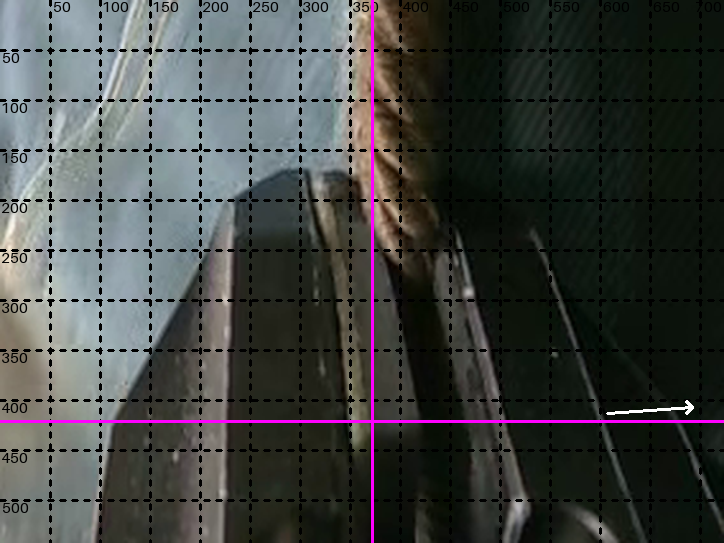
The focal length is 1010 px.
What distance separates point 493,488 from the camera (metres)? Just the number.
0.063

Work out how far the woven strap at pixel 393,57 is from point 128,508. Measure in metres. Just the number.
0.037

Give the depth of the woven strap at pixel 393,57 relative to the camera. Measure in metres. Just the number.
0.075

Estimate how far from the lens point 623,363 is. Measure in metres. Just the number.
0.069

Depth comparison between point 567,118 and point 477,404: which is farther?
point 567,118

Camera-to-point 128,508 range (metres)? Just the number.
0.060

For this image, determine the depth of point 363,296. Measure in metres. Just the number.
0.071

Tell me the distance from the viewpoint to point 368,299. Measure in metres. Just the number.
0.071

